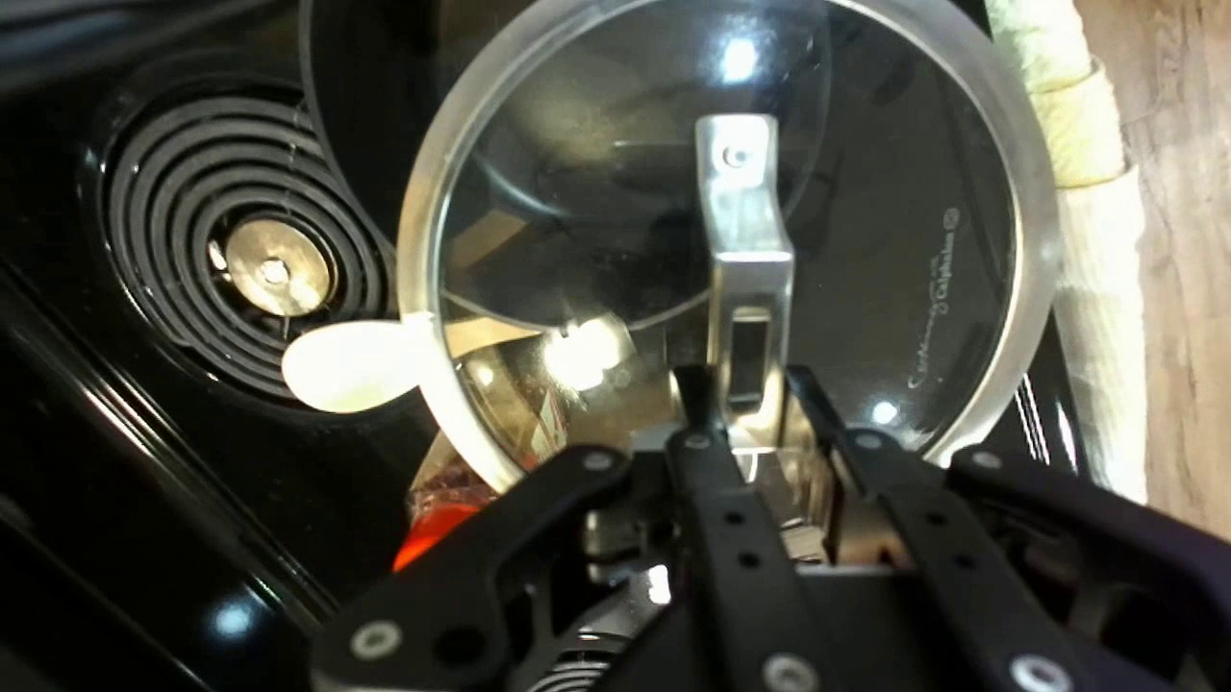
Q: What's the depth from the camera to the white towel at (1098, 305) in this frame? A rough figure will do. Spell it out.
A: forty-six centimetres
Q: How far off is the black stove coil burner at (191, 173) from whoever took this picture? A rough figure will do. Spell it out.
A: thirty-eight centimetres
